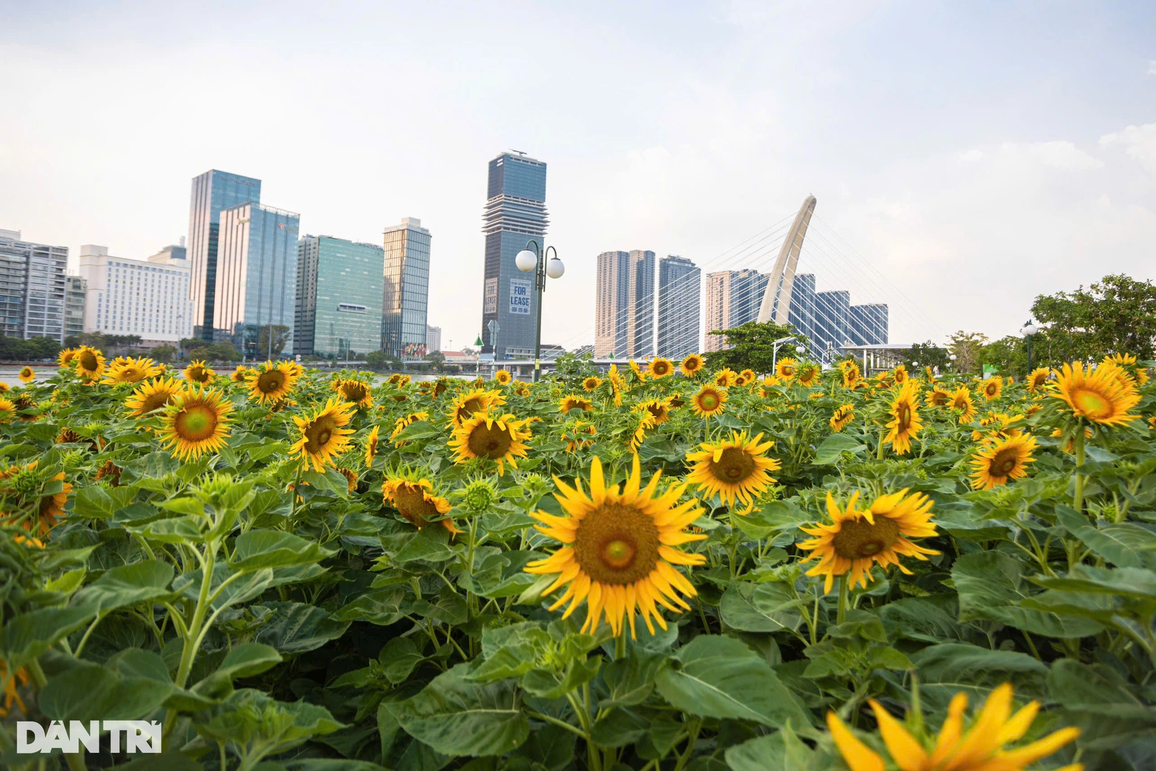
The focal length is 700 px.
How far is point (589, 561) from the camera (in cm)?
73.6
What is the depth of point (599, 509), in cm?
74.4
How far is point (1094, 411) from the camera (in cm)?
109.0
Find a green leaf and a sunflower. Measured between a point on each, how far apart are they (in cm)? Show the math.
Green leaf: pixel (727, 683), depth ≈ 64.7 cm
Sunflower: pixel (620, 550), depth ≈ 74.1 cm
Gap across the image ≈ 13.8 cm
Depth gap = 74.1 - 64.7 = 9.4 cm
Distance = √(gap across the image² + depth gap²) = √(13.8² + 9.4²) = 16.7 cm
